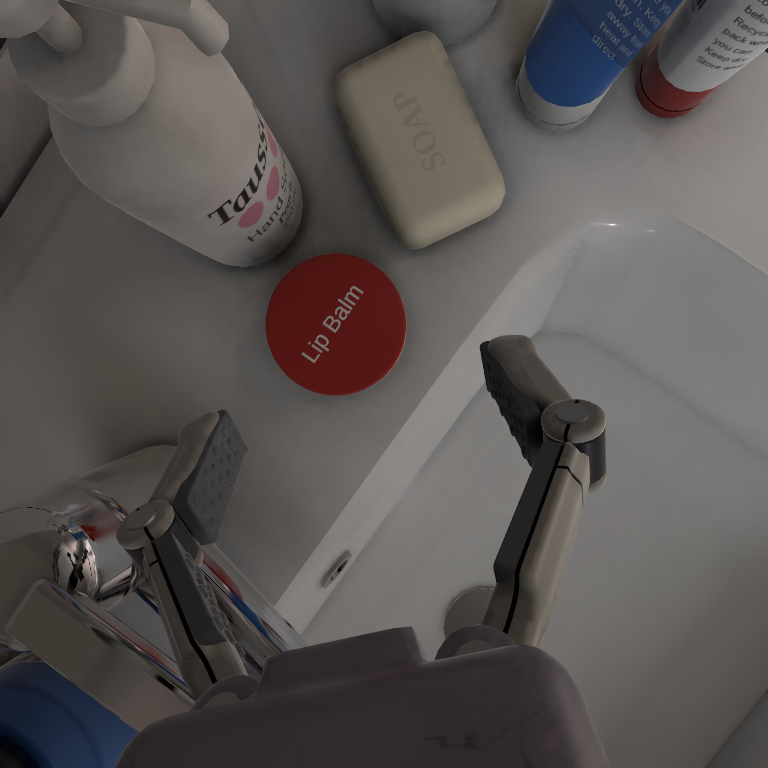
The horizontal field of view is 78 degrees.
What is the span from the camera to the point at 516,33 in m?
0.218

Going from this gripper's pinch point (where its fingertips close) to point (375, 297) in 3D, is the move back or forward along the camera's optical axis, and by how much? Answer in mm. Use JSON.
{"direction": "forward", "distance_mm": 57}

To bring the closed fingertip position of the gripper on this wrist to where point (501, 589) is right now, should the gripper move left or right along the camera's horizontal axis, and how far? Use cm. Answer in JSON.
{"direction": "right", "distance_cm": 2.5}

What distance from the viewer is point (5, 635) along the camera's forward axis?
0.138 m

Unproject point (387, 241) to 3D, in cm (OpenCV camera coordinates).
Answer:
(0.2, -6.7, 22.4)

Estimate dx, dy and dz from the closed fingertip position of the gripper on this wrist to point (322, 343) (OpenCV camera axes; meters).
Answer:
(-0.017, -0.024, 0.058)

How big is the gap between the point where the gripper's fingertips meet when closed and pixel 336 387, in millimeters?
60

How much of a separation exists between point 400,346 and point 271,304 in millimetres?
54

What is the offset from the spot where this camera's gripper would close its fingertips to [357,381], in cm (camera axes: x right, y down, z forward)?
(-0.3, -0.9, 5.8)

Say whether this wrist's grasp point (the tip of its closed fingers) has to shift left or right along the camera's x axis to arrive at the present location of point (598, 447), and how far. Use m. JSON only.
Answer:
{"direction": "right", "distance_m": 0.048}

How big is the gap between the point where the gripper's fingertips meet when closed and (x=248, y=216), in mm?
93

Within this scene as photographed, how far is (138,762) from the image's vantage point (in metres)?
0.052

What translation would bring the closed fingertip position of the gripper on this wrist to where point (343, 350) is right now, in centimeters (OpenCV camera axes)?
(-0.9, -2.1, 5.8)

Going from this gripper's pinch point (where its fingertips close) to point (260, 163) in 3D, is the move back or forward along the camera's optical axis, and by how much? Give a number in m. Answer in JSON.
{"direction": "forward", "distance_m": 0.033}

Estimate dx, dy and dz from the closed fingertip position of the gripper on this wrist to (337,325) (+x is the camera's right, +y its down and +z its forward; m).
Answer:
(-0.011, -0.031, 0.058)

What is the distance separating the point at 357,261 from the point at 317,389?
0.052 metres

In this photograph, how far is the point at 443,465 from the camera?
1.041ft

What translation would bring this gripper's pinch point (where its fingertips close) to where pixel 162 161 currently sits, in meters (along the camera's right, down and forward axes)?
(-0.055, -0.070, 0.003)

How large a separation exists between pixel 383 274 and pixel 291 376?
5.4 centimetres

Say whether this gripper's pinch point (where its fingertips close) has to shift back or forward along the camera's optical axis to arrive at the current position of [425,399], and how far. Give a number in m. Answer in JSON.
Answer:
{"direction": "forward", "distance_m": 0.098}
